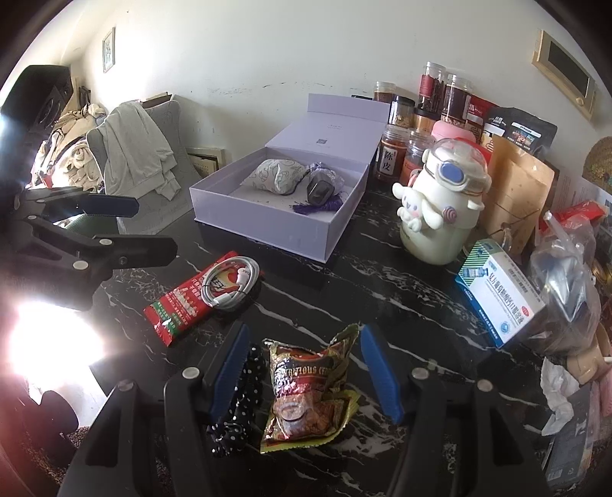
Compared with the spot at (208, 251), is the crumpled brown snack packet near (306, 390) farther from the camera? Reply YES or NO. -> NO.
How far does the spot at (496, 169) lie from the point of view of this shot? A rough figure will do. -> 28 centimetres.
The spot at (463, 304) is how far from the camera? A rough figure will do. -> 25 centimetres.
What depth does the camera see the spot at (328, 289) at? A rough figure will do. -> 26 centimetres.
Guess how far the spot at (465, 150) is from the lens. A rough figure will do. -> 20 centimetres.
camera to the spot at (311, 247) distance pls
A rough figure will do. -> 29 centimetres.
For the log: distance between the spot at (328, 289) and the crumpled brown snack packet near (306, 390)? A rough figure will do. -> 14 centimetres.
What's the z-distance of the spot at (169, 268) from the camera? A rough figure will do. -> 27 centimetres.
